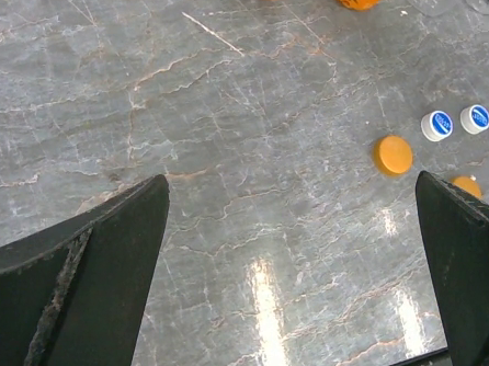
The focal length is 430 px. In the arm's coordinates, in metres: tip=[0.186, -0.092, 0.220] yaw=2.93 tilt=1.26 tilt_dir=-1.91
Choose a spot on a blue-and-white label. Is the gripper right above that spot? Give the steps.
Blue-and-white label: at (442, 124)
Spot straight below the gripper: (194, 245)
Error right in the picture: about 0.242 m
Error up in the picture: about 0.131 m
Picture right, in the arm's axes = (cos(yaw), sin(yaw)) = (cos(2.93), sin(2.93)) = (-0.978, 0.210)
Picture up, in the arm's axes = (-sin(yaw), cos(yaw)) = (-0.210, -0.978)
Move = error right * picture right + error up * picture up = 0.242 * (-0.978, 0.210) + 0.131 * (-0.210, -0.978) = (-0.264, -0.077) m
New position = tip + move = (0.186, -0.092) + (-0.264, -0.077) = (-0.078, -0.169) m
Length of the move = sqrt((-0.264)^2 + (-0.077)^2) = 0.275 m
Lined up (within 0.02 m)? 0.275 >= 0.02, so no
